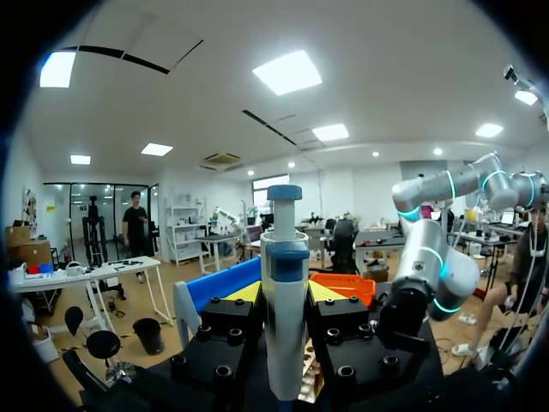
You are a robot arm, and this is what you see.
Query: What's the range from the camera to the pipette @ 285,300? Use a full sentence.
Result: The pipette @ 285,300 appears at a camera distance of 8.8 cm.
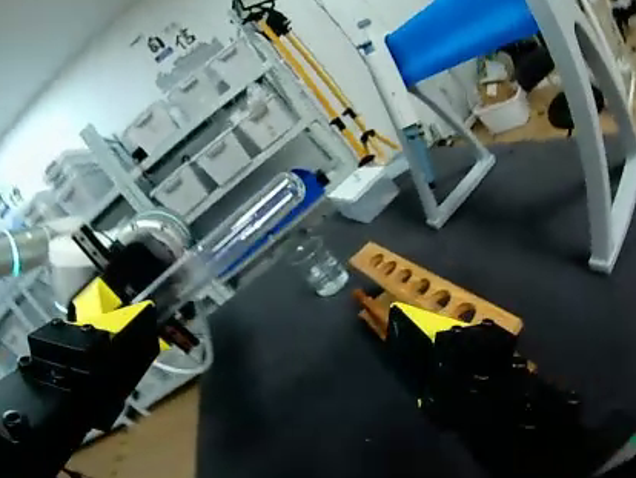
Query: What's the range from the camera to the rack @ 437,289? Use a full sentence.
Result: The rack @ 437,289 appears at a camera distance of 25.4 cm.
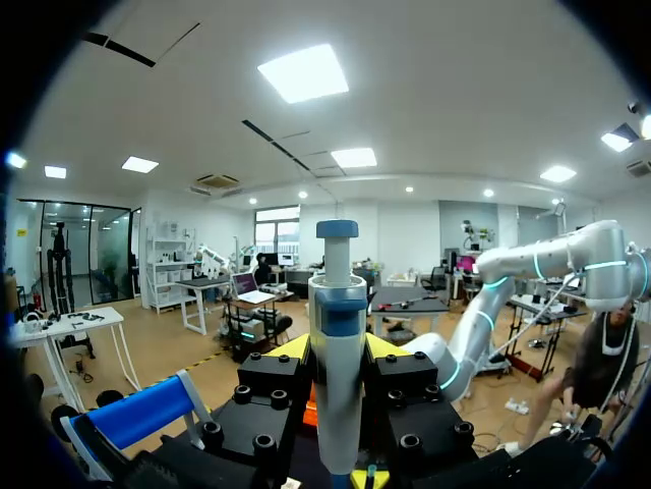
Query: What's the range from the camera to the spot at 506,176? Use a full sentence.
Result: The spot at 506,176 appears at a camera distance of 287.4 cm.
